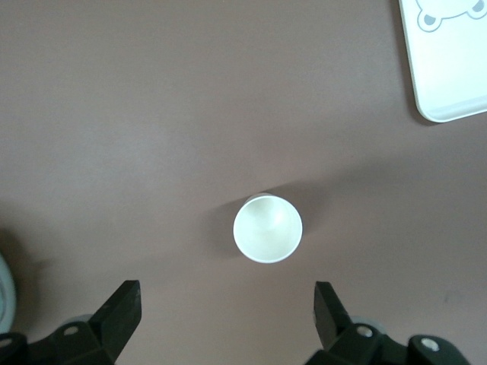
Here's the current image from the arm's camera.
required lateral move for the cup @ <267, 227>:
Right
TCP to the cup @ <267, 227> along tool axis:
9 inches
